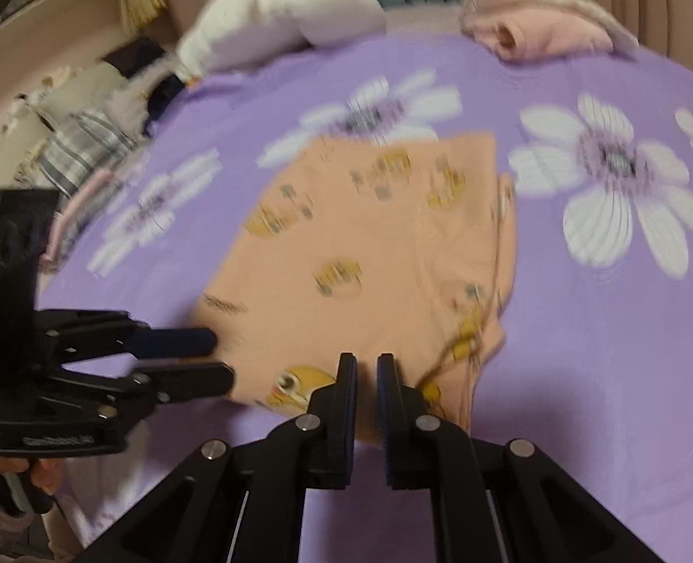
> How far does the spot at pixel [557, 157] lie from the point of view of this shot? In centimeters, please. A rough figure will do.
Estimated at 20 cm.
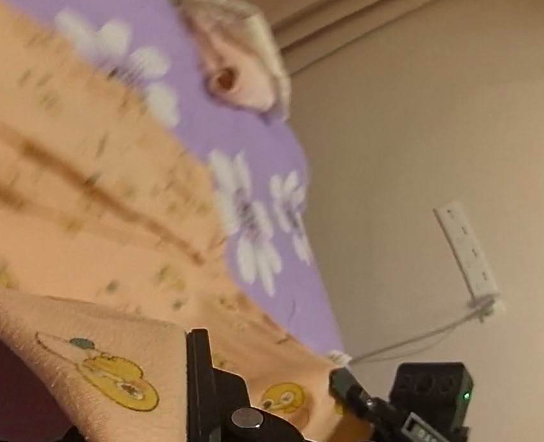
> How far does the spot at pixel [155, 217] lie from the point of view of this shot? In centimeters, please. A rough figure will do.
Estimated at 35 cm.
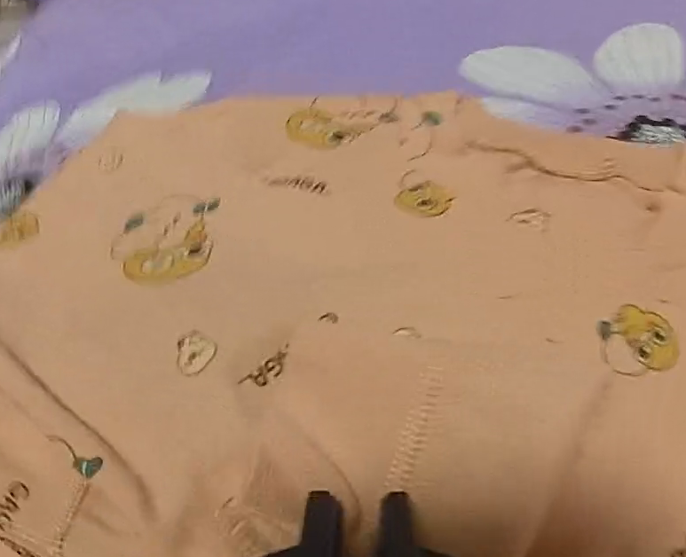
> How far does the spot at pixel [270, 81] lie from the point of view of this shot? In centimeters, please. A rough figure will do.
Estimated at 29 cm.
